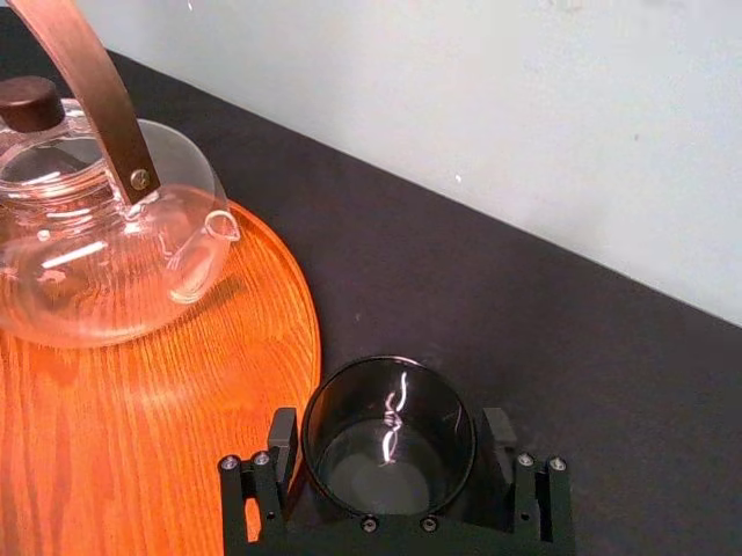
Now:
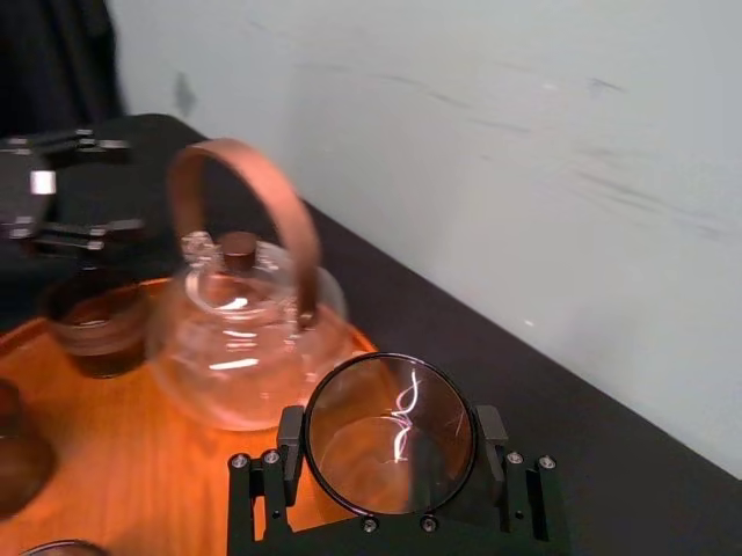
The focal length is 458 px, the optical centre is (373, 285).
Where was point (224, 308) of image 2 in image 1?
[31, 183]
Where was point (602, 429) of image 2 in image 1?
[547, 279]
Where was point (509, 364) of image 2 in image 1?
[438, 226]
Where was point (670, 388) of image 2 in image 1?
[619, 219]
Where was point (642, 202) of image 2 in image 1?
out of view
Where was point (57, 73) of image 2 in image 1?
out of view
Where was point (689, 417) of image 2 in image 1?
[641, 250]
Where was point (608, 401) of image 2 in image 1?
[552, 249]
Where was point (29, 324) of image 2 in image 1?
out of view
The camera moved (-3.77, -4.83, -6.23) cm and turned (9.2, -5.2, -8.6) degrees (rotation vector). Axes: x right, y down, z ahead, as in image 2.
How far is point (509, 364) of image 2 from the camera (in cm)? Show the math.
Same point in image 1: (438, 226)
Lens distortion: small
Corrected for the turn = (438, 226) rotated by (-9.2, 5.2, 8.6) degrees = (483, 313)
Disparity in y = 313 - 364 = -51 px
Pixels from centre = 313 - 285 = 28 px
Depth = (focal length × move down - pixels from centre × move ahead) / disparity = (458 × (-4.83) - 28 × (-6.23)) / (-51) = (-2212.14 - (-174.44)) / (-51) = -2037.7 / (-51) = 40.0 cm
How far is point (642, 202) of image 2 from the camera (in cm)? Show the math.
Same point in image 1: out of view, so can't triangulate
Depth by eye ≈ 30.2 cm
